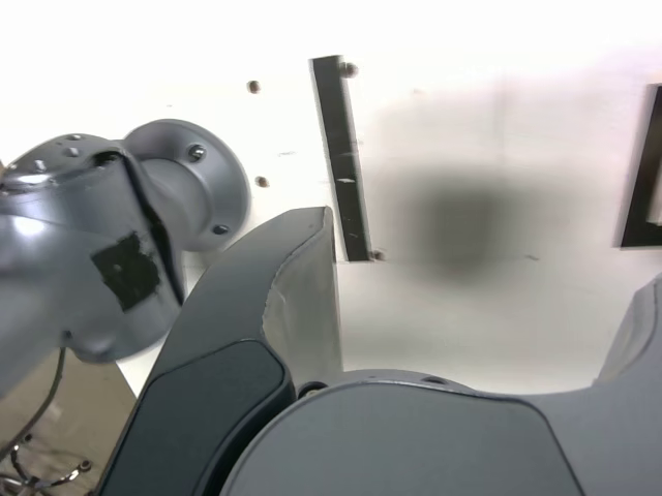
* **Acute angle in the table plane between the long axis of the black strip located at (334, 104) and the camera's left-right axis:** 80 deg
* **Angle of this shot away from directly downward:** 33 deg
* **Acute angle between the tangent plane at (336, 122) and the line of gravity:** 90 deg
